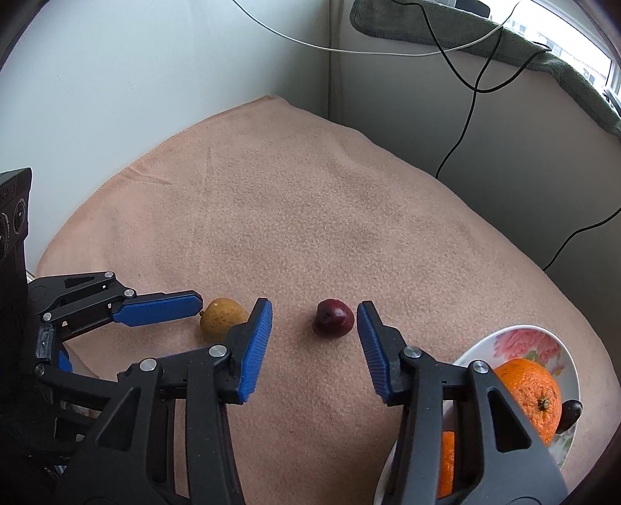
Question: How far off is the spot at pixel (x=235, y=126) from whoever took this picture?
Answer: Maybe 0.272 m.

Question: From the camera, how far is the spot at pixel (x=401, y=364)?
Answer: Its depth is about 0.071 m.

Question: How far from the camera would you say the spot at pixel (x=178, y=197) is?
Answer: 0.208 m from the camera.

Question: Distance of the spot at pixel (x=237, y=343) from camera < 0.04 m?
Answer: No.

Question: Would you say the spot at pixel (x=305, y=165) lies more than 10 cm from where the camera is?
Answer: Yes.

